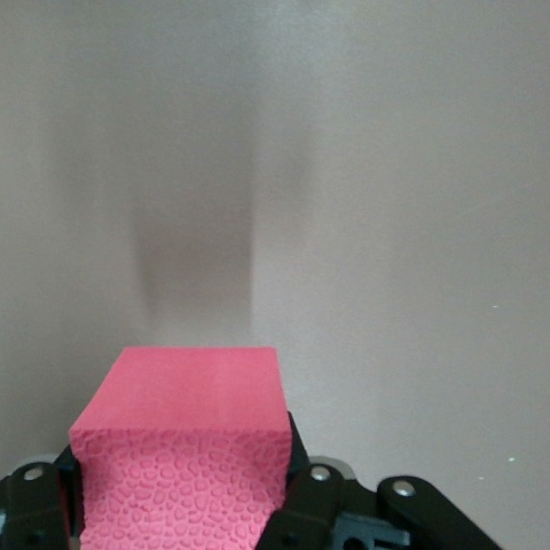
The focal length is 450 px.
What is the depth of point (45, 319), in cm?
27.5
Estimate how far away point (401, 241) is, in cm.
25.5
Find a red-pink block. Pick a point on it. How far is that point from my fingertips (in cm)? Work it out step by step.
Where the fingertips would meet: at (192, 447), depth ≈ 16.4 cm
Red-pink block: at (182, 435), depth ≈ 11.7 cm
Forward = object depth − fingertip depth = 11.7 − 16.4 = -4.7 cm
Right of the fingertips ≈ 0.0 cm
Down from the fingertips ≈ -2.1 cm
Total distance = √(forward² + right² + down²) = √((-4.7)² + 0.0² + (-2.1)²) = 5.1 cm
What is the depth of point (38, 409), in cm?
28.8
